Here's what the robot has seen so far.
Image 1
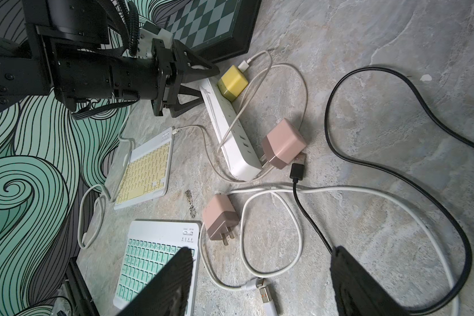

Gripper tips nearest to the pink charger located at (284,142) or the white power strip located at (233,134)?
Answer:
pink charger
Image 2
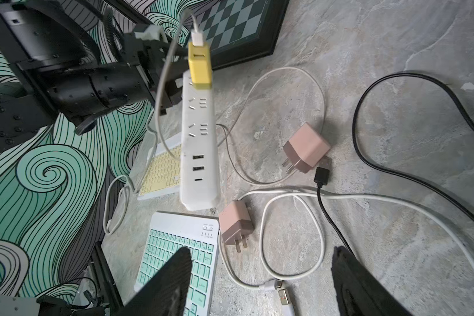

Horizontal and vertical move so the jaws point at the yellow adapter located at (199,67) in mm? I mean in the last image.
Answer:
74 to the left / 64 up
